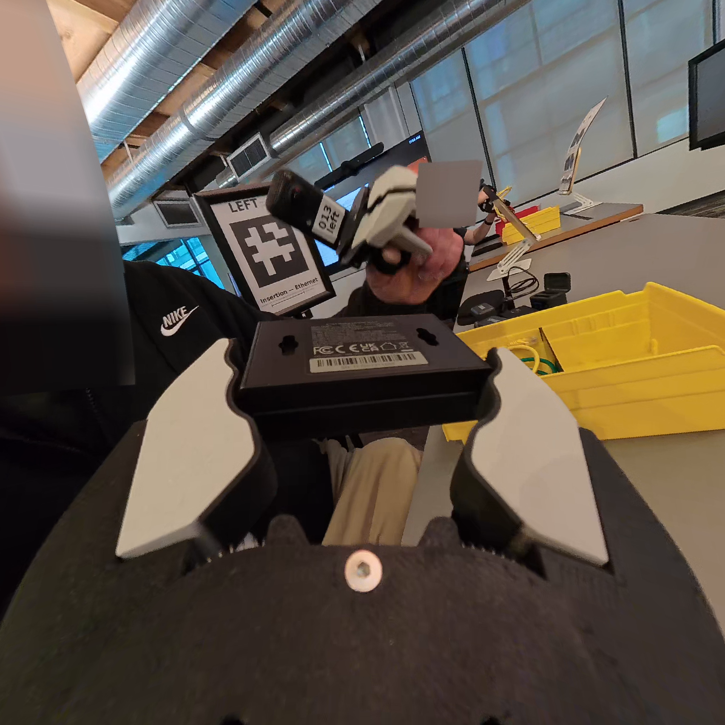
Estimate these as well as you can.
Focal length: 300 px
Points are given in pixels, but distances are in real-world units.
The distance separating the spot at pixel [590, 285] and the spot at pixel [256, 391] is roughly 989mm.
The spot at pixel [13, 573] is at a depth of 223mm.
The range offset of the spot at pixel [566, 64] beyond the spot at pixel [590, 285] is 2782mm.
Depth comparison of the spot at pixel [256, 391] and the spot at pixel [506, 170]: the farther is the spot at pixel [506, 170].
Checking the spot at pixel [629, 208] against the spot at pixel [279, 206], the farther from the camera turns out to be the spot at pixel [629, 208].
